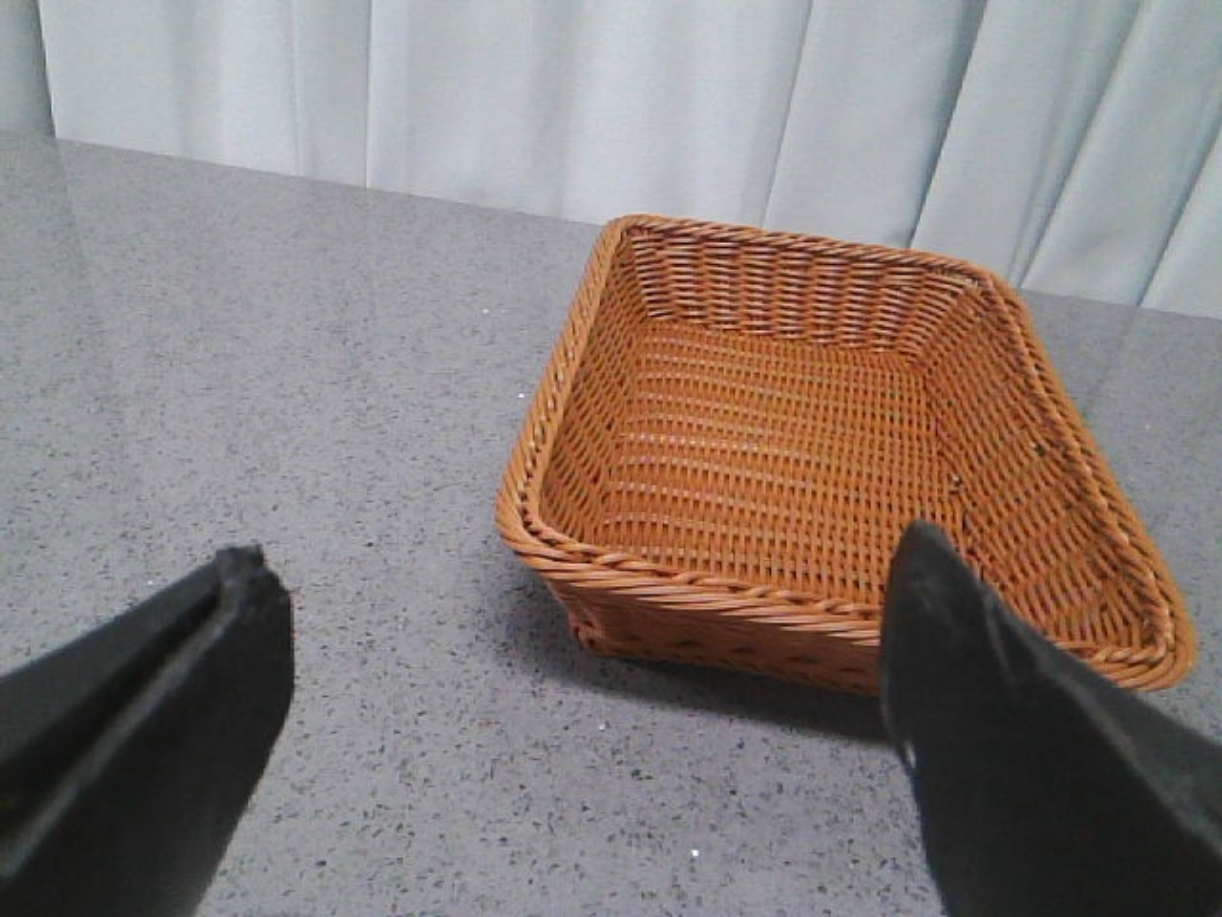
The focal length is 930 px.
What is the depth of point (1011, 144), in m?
0.68
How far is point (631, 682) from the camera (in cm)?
35.3
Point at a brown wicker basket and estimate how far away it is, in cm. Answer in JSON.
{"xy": [760, 400], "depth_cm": 52.3}
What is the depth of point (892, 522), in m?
0.44
